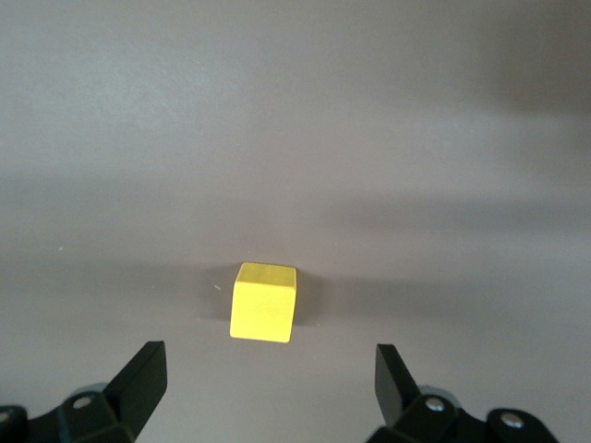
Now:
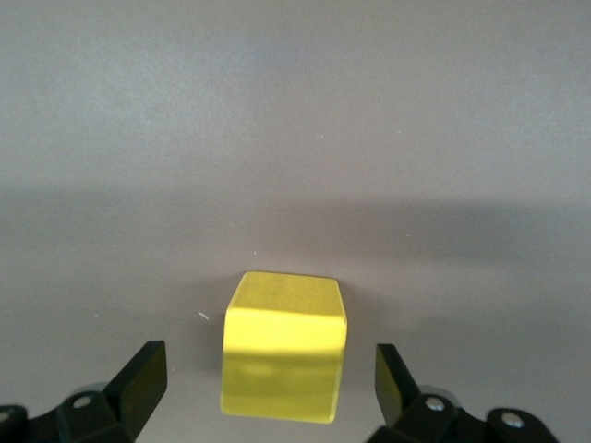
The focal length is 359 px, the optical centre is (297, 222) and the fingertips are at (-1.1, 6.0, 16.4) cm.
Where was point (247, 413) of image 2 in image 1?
[244, 336]
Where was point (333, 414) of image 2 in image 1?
[289, 337]
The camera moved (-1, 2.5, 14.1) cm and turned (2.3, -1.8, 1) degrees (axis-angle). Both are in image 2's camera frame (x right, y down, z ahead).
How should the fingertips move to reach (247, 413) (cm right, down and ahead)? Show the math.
Same point in image 1: (244, 336)
Lens distortion: small
Corrected for the turn = (244, 336) rotated by (-2.3, 1.8, -1) degrees = (257, 352)
Parallax in y = 352 - 413 = -61 px
Pixels from centre = 352 - 222 = 130 px
Depth = (focal length × move down - pixels from centre × move ahead) / parallax = (359 × 2.5 - 130 × 14.1) / (-61) = (897.5 - 1833) / (-61) = -935.5 / (-61) = 15.3 cm
Right of the camera = (x - centre x) × depth / focal length = (247 - 297) × 15.3 / 359 = -2.1 cm
Down from the camera = (y - centre y) × depth / focal length = (413 - 222) × 15.3 / 359 = 8.1 cm
Offset = (right, down, depth) - fingertips = (-2.1, 8.1, 15.3) - (-1.1, 6.0, 16.4) = (-1.0, 2.1, -1.1) cm
If I closed now, would that point be between the fingertips? no
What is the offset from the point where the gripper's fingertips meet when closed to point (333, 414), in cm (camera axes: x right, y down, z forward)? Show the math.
Same point in image 1: (289, 337)
Lens distortion: small
Corrected for the turn = (289, 337) rotated by (-2.3, 1.8, -1) degrees = (302, 353)
Parallax in y = 353 - 414 = -61 px
Pixels from centre = 353 - 222 = 131 px
Depth = (focal length × move down - pixels from centre × move ahead) / parallax = (359 × 2.5 - 131 × 14.1) / (-61) = (897.5 - 1847.1) / (-61) = -949.6 / (-61) = 15.6 cm
Right of the camera = (x - centre x) × depth / focal length = (333 - 297) × 15.6 / 359 = 1.6 cm
Down from the camera = (y - centre y) × depth / focal length = (414 - 222) × 15.6 / 359 = 8.3 cm
Offset = (right, down, depth) - fingertips = (1.6, 8.3, 15.6) - (-1.1, 6.0, 16.4) = (2.7, 2.3, -0.8) cm
If I closed now, would that point be between the fingertips? no
